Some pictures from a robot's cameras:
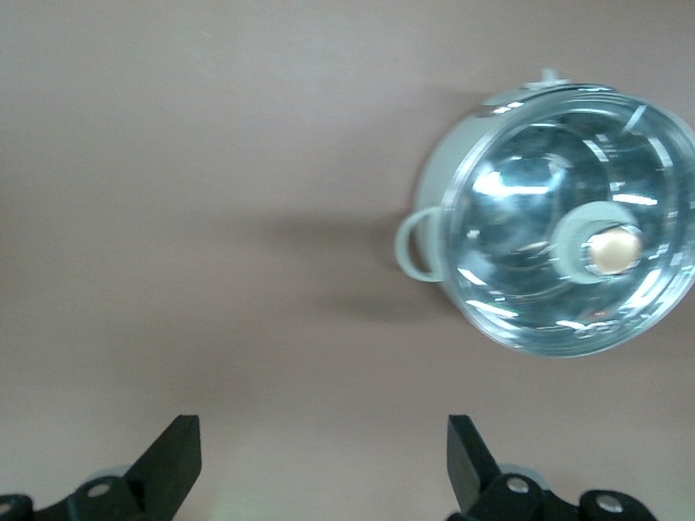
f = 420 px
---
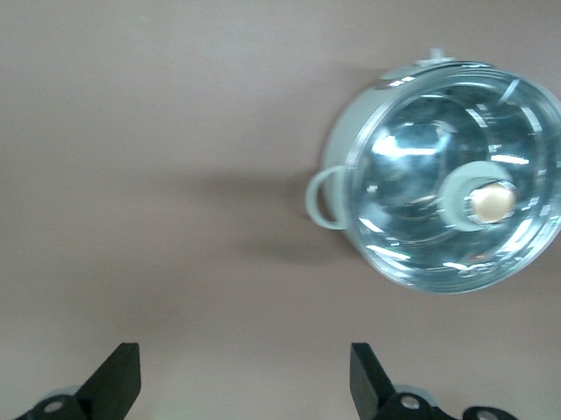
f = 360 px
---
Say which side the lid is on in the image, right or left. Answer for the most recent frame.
right
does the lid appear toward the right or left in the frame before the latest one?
right
